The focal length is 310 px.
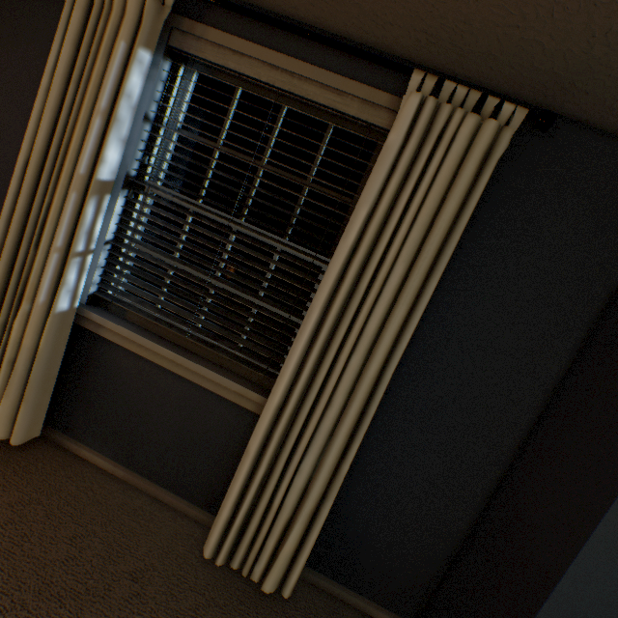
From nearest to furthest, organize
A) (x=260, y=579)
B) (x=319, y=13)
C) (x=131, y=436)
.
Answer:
(x=319, y=13) < (x=260, y=579) < (x=131, y=436)

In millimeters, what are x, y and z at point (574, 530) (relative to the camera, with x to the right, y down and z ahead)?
(883, 738, 1029)

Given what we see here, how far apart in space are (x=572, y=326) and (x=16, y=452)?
282 cm

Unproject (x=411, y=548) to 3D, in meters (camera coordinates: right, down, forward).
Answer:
(0.52, 1.21, 1.55)

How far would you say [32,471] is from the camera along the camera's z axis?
5.25ft

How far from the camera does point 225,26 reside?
55.9 inches

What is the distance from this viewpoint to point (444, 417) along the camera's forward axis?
4.79 ft

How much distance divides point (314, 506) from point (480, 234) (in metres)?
1.41

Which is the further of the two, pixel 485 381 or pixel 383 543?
pixel 383 543

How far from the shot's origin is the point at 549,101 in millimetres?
1214

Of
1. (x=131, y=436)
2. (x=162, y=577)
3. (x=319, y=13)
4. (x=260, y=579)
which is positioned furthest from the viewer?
(x=131, y=436)

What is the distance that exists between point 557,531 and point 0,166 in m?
3.04

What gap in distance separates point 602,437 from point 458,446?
54 centimetres

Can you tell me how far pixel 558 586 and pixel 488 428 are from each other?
0.55 m

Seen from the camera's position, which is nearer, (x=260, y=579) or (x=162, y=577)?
(x=162, y=577)

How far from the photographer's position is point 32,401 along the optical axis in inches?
60.9

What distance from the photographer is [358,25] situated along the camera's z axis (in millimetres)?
1250

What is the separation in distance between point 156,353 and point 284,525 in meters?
1.04

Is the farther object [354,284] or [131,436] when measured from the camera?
[131,436]

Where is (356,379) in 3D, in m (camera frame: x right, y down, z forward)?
(0.22, 0.32, 1.41)

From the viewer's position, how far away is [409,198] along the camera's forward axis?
4.07 ft

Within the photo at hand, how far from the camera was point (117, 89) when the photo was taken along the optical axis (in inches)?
53.4

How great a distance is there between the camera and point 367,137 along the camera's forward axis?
4.91 ft
